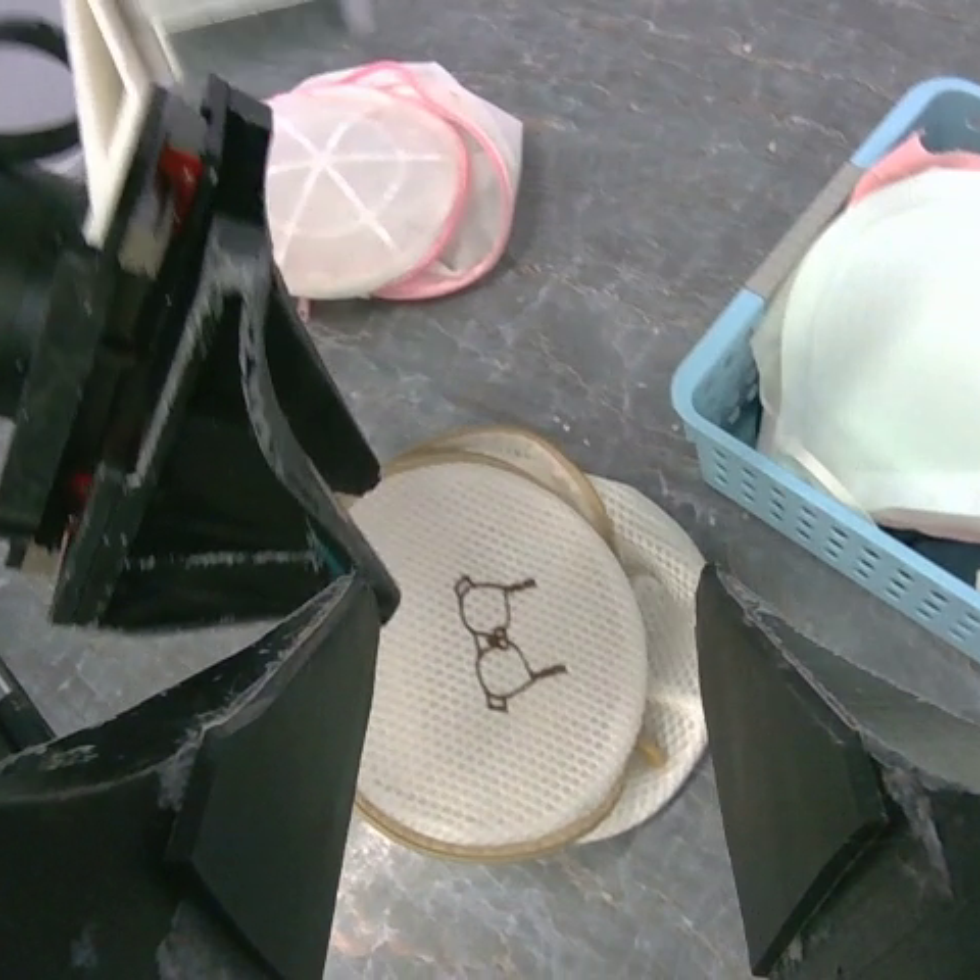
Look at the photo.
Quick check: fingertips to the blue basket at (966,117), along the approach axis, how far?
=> around 30.5 cm
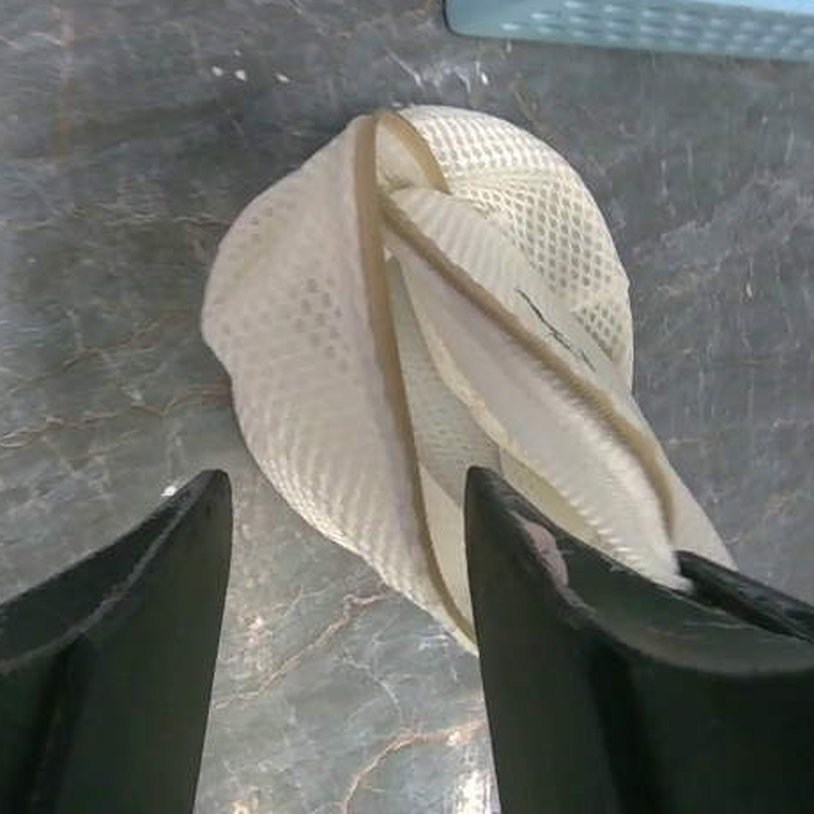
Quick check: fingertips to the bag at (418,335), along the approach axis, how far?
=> around 4.2 cm
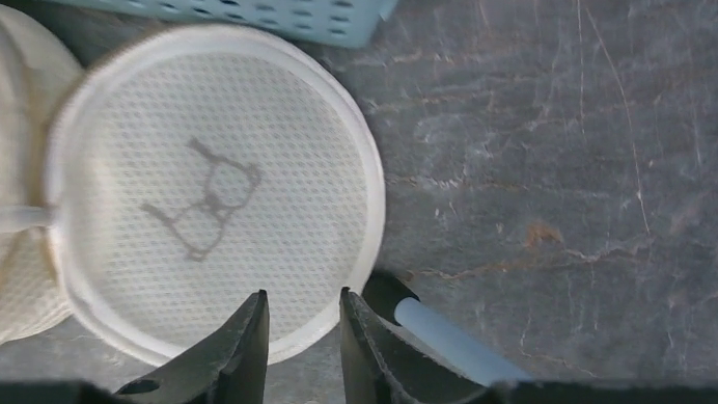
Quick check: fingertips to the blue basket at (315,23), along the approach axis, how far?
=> around 11.0 cm
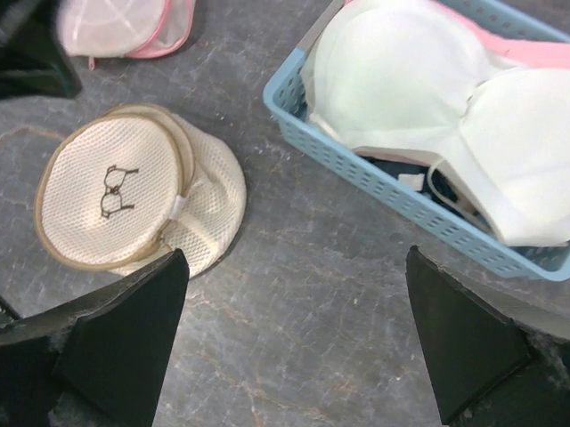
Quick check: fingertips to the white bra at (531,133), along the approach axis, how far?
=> around 16.4 cm
